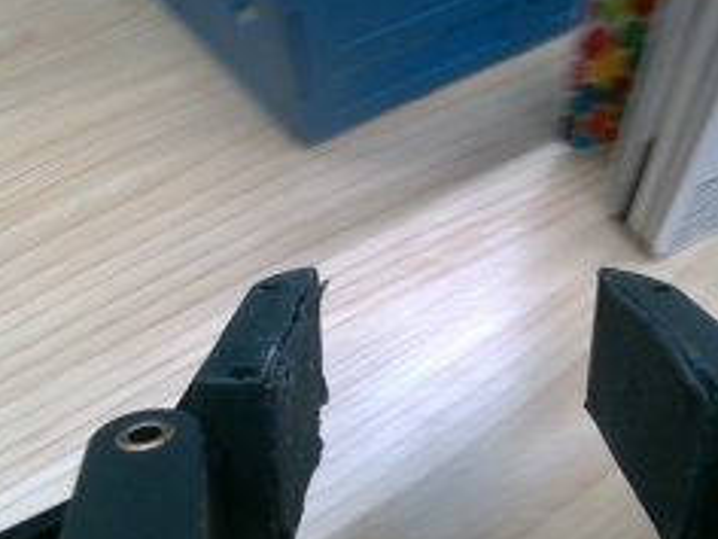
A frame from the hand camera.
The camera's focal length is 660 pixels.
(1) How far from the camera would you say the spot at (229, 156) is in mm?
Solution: roughly 191 mm
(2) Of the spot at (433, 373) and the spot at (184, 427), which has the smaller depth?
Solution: the spot at (184, 427)
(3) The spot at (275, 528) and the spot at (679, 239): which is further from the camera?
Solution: the spot at (679, 239)
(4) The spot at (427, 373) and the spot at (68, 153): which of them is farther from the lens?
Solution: the spot at (68, 153)
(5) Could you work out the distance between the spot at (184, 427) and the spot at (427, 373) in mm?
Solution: roughly 81 mm
